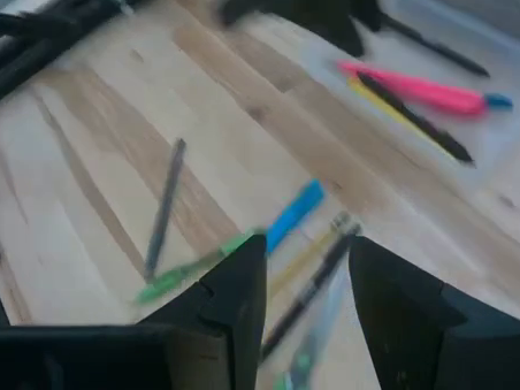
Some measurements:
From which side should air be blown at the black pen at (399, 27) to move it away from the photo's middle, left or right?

left

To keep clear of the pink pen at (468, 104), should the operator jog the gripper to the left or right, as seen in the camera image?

left

